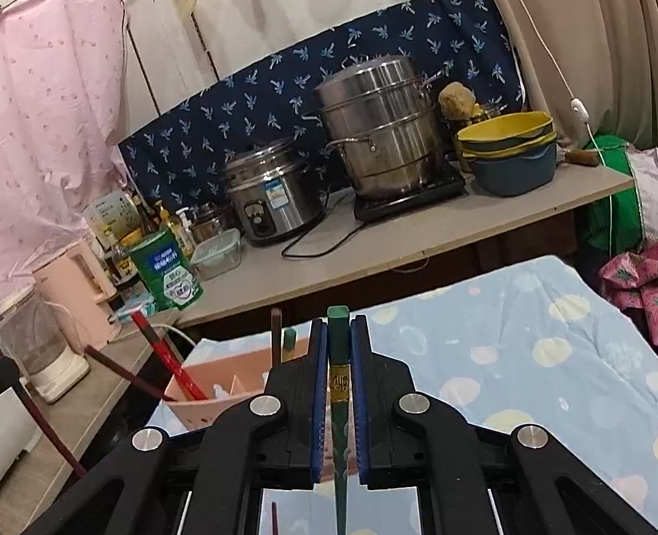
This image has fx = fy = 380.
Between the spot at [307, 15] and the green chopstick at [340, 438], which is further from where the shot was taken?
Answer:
spot at [307, 15]
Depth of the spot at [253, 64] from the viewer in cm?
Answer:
109.9
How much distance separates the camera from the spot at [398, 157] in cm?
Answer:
84.4
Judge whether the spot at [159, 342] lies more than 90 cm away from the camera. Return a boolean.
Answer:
False
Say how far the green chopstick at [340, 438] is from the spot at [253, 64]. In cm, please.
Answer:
124.0
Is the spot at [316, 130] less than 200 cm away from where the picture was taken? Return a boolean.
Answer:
True
